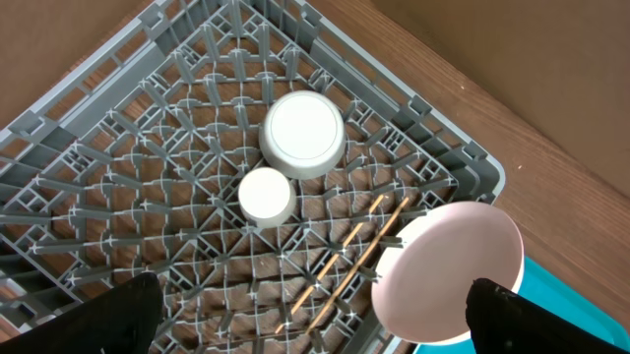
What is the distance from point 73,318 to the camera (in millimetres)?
65

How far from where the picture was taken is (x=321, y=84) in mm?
500

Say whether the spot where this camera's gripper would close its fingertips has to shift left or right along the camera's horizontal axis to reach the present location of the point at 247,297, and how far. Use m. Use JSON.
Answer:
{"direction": "left", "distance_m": 0.092}

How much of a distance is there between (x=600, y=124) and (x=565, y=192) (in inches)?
5.08

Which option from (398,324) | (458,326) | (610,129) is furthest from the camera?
(610,129)

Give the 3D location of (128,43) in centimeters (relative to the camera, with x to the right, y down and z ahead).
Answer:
(-25.4, -18.2, 43.0)

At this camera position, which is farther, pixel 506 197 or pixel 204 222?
pixel 506 197

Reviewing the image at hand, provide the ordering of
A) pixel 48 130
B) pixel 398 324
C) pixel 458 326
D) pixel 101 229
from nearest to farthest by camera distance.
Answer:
pixel 458 326
pixel 398 324
pixel 48 130
pixel 101 229

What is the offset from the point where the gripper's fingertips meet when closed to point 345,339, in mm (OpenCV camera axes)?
(41, 191, 346)

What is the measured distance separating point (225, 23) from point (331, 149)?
280 millimetres

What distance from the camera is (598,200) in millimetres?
550

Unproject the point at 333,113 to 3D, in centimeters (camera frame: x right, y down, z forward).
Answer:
(2.2, -8.1, 40.3)

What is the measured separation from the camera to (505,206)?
52.3cm

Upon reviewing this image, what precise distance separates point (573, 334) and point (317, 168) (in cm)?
34.8

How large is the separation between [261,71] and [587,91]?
466mm

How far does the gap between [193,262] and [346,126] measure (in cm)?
29.6

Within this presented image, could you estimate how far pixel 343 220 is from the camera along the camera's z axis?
1.521 ft

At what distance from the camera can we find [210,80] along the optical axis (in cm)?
45.6

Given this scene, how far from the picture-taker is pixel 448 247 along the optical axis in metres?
0.393

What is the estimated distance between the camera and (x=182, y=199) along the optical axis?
1.466 feet

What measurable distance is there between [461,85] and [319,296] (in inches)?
16.54

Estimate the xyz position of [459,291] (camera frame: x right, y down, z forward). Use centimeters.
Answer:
(15.3, 12.2, 34.0)

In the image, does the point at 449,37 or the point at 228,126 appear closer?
the point at 228,126

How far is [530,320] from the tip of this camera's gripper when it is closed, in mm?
55

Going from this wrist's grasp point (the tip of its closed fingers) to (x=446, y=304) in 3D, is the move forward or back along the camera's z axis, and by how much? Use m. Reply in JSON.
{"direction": "forward", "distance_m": 0.243}

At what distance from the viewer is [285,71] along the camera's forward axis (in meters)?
0.502

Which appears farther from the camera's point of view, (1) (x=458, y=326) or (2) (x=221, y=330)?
(2) (x=221, y=330)
